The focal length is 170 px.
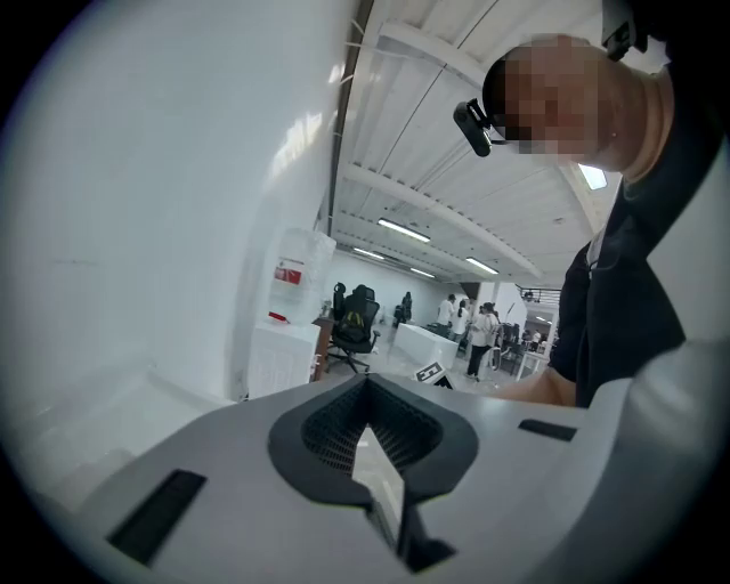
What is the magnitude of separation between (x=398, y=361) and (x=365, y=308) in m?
1.456

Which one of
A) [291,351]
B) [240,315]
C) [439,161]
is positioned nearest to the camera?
[291,351]

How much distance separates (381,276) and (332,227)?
206.0 cm

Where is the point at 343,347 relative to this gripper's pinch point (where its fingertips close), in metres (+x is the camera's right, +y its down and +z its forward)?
(-0.277, 0.642, 2.019)

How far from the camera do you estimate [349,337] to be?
226.6 centimetres

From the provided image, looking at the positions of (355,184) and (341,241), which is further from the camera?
(341,241)

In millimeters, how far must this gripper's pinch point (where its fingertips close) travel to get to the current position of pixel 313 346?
691

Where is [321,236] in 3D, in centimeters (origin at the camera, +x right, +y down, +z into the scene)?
(-20.4, -26.4, 76.3)

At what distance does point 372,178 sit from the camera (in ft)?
7.854

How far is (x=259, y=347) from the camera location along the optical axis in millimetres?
692

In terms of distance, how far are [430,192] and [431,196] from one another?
124mm

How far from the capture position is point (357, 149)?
77.27 inches

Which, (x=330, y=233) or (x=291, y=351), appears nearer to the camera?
(x=291, y=351)

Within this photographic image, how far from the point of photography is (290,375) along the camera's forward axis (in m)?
0.719

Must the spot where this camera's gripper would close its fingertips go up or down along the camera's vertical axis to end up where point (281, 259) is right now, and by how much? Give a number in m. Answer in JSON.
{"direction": "up", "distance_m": 0.208}

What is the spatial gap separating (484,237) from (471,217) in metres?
0.574

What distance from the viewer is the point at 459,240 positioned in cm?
383.0

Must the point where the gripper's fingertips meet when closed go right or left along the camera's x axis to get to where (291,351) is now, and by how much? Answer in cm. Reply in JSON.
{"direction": "left", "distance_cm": 33.6}

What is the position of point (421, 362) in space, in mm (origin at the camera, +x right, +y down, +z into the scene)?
(1207, 1475, 3416)

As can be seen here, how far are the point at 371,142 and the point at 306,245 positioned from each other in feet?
6.667

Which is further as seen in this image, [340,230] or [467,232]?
[340,230]

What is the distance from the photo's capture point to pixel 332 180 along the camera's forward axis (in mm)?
2614

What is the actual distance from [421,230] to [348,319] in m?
3.029

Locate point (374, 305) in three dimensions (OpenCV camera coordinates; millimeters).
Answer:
(154, 189, 2690)

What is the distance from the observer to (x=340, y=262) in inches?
192.23

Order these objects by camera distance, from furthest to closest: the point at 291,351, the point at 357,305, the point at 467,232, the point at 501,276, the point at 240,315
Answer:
the point at 501,276
the point at 467,232
the point at 357,305
the point at 240,315
the point at 291,351

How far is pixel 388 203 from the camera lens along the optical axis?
322.5 centimetres
